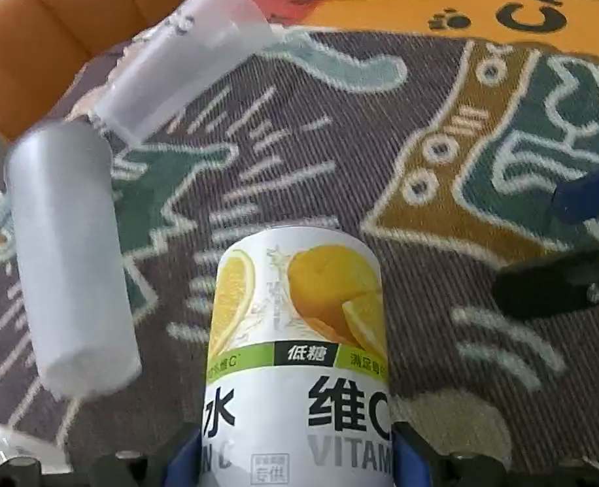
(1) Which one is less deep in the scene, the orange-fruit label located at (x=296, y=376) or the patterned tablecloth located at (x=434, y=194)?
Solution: the orange-fruit label
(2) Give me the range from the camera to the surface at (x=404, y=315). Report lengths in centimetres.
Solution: about 21.8 centimetres
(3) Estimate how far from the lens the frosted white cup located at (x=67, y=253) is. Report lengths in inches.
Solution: about 9.7 inches
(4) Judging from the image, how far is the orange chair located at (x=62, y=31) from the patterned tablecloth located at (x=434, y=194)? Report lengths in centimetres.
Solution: about 74.7 centimetres
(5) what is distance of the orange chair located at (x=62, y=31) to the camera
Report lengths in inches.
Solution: about 28.1 inches
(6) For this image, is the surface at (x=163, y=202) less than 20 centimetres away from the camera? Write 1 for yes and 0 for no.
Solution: 0
